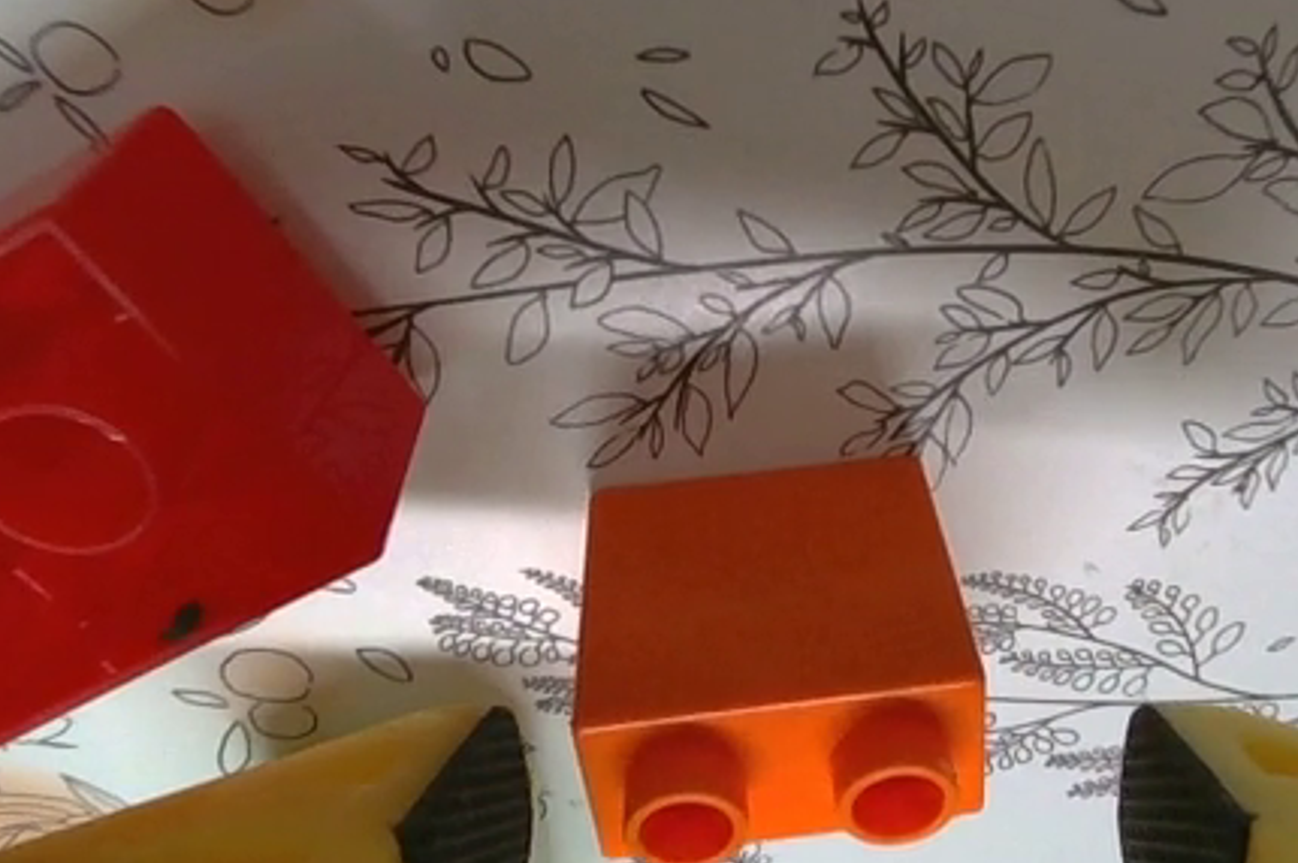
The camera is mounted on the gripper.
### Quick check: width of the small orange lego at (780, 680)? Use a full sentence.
The true width of the small orange lego at (780, 680) is 3.1 centimeters.

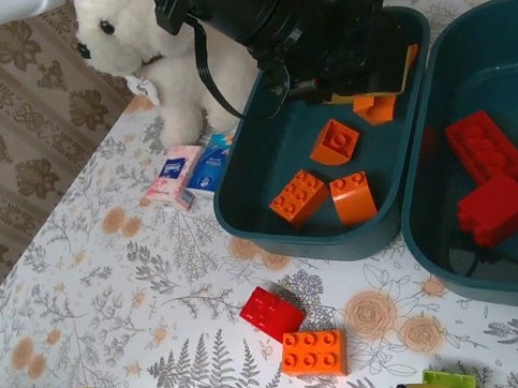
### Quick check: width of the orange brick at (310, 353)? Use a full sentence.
The true width of the orange brick at (310, 353) is 3.2 centimeters.

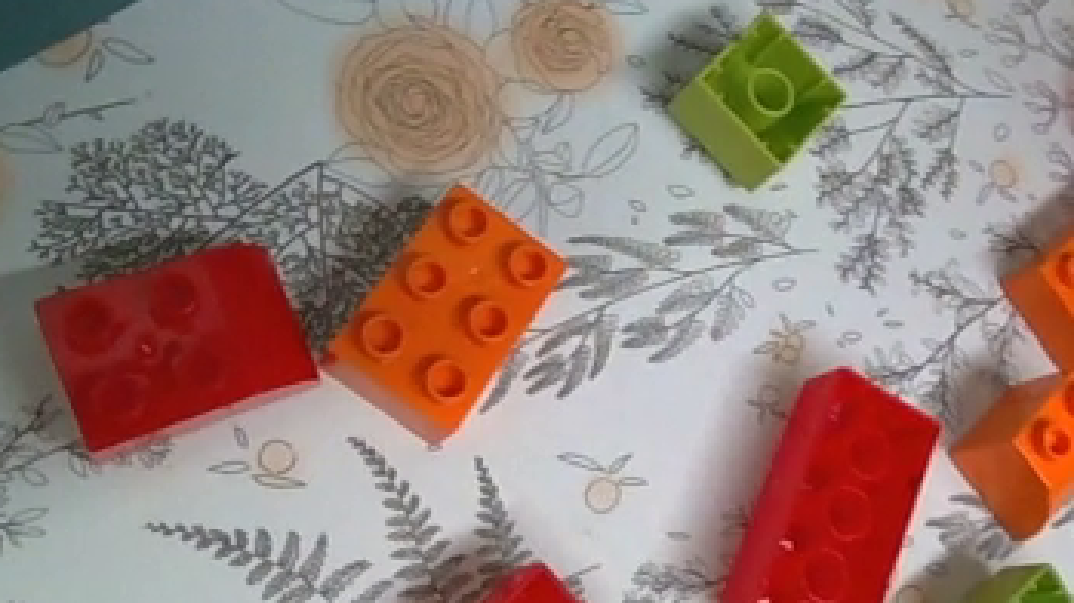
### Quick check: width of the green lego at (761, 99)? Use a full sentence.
The true width of the green lego at (761, 99) is 3.6 centimeters.

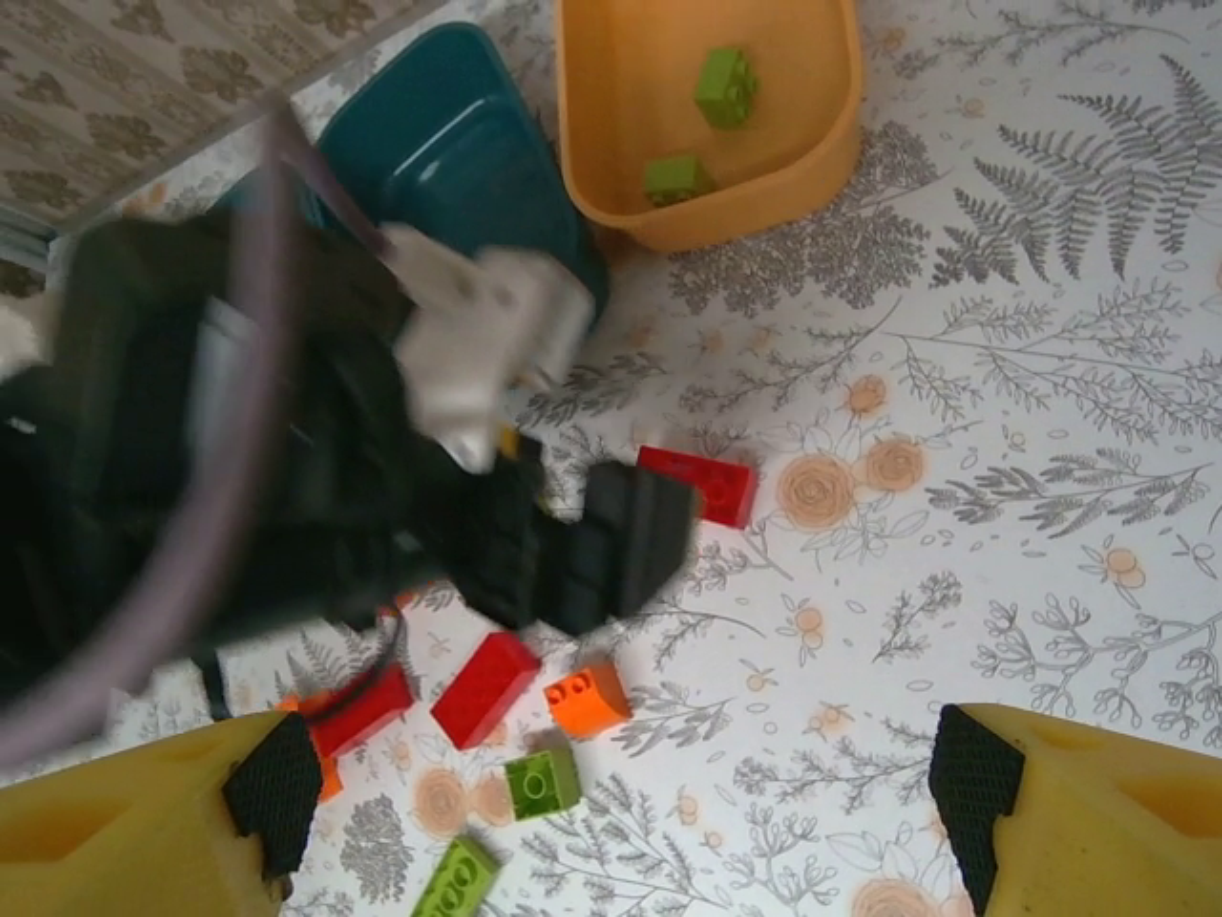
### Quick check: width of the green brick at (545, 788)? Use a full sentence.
The true width of the green brick at (545, 788) is 4.0 centimeters.

